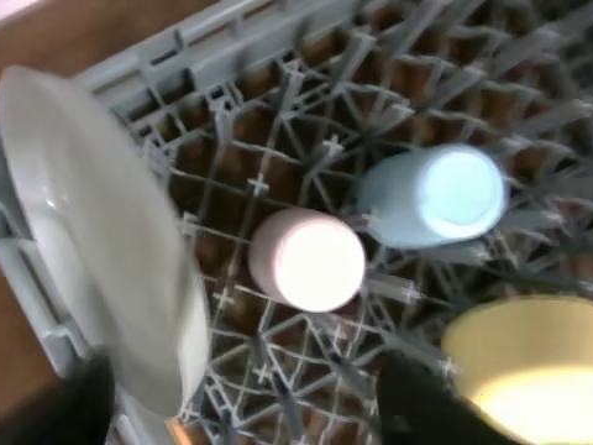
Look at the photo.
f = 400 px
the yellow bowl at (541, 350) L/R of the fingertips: Right.
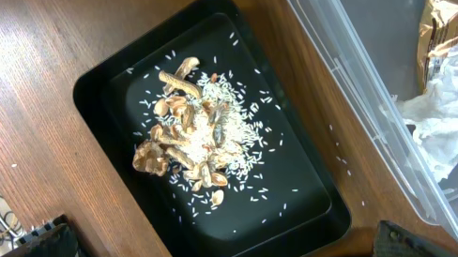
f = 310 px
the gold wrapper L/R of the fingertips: Right.
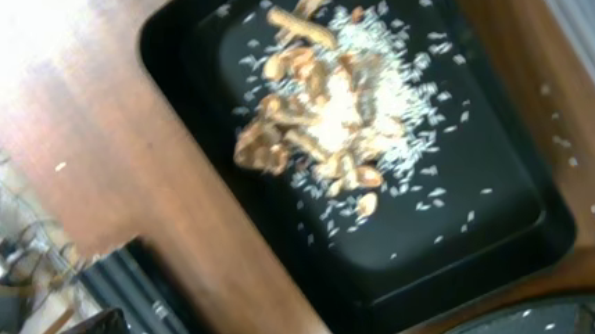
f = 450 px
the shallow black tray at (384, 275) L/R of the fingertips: Right.
